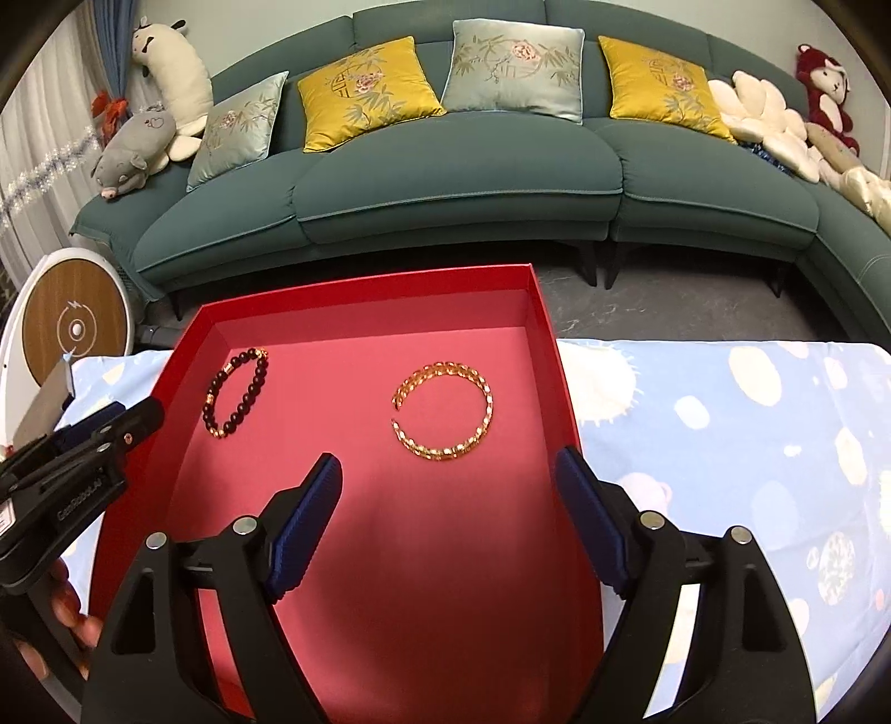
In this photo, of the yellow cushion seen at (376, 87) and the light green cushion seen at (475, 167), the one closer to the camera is the light green cushion.
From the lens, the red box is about 12.4 cm away.
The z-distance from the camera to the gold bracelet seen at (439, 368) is 20.3 cm.
